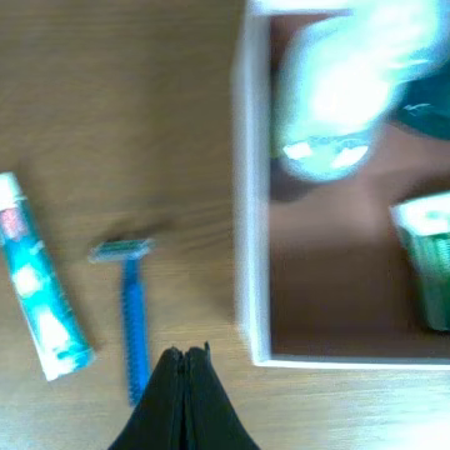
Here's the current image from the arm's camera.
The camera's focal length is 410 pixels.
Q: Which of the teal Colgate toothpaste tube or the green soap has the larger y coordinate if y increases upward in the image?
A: the green soap
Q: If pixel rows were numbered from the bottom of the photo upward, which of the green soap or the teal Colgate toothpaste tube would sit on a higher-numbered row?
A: the green soap
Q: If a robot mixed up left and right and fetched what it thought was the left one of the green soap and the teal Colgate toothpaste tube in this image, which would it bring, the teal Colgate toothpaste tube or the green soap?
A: the green soap
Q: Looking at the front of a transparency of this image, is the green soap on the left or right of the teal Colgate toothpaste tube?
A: right
